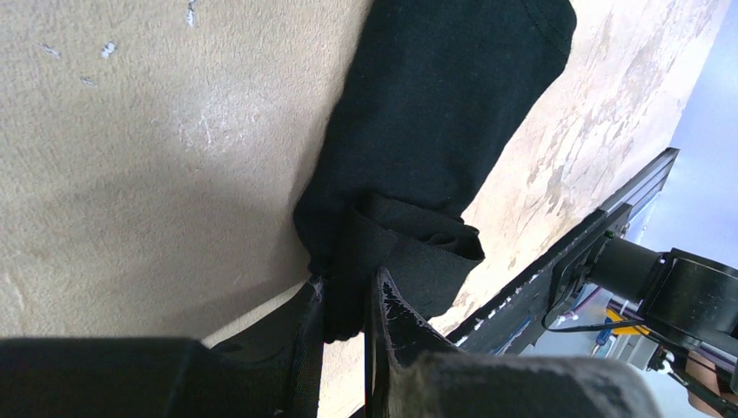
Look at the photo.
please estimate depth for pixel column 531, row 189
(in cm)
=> 27.4 centimeters
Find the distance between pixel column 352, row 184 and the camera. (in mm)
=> 138 millimeters
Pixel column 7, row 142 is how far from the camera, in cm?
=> 7.8 centimeters
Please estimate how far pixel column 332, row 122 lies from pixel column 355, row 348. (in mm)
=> 125 millimeters
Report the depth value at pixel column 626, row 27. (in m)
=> 0.274 meters
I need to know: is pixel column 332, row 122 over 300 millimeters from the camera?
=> no
